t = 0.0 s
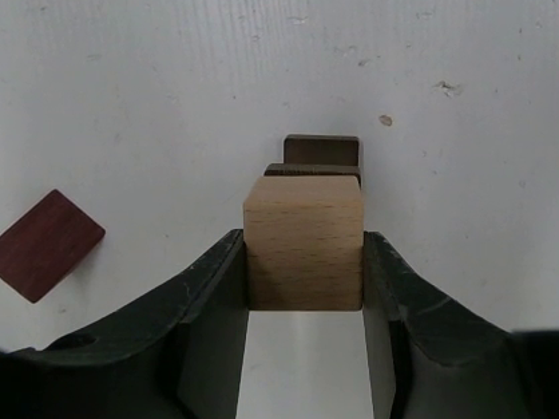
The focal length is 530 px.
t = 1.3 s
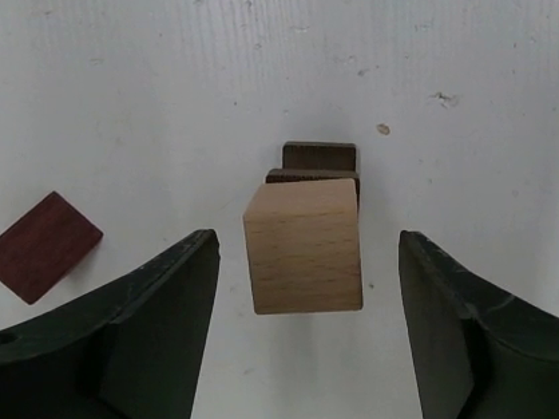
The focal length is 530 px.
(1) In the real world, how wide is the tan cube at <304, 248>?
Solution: 2.9cm.
